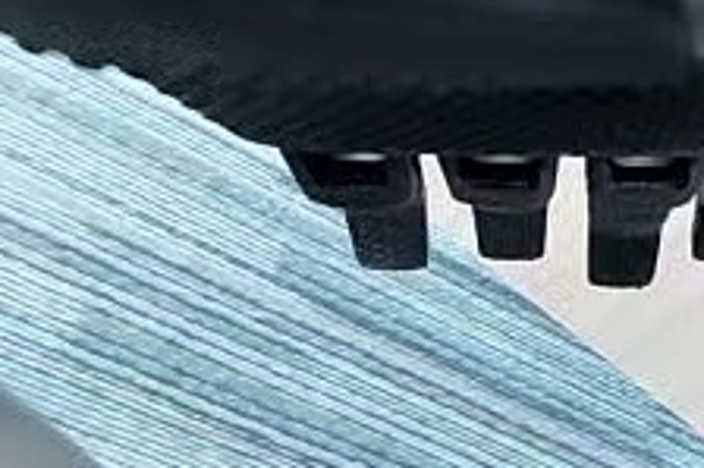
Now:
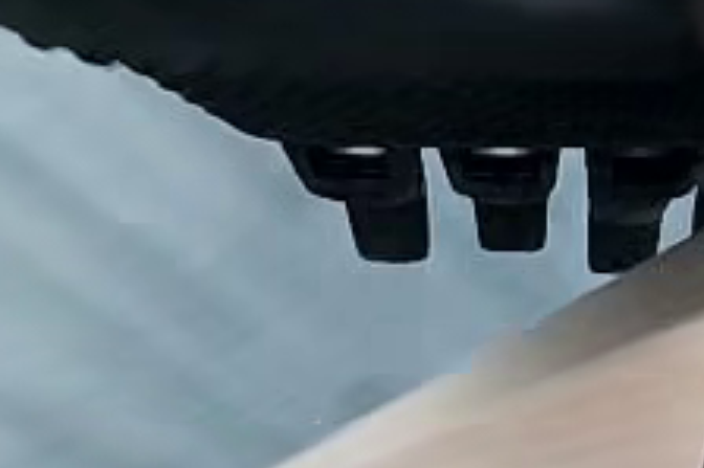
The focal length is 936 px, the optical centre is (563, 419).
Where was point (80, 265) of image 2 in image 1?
out of view
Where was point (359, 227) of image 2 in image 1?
on the gripper
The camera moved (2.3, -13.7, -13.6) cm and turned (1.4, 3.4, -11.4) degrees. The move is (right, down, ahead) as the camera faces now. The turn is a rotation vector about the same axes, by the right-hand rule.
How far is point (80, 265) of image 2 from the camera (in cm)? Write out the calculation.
Same point in image 1: out of view, so can't triangulate
Depth by eye ≈ 60.6 cm
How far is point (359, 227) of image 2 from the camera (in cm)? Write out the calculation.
Same point in image 1: it moves with the camera, so can't triangulate
Depth by eye ≈ 13.6 cm
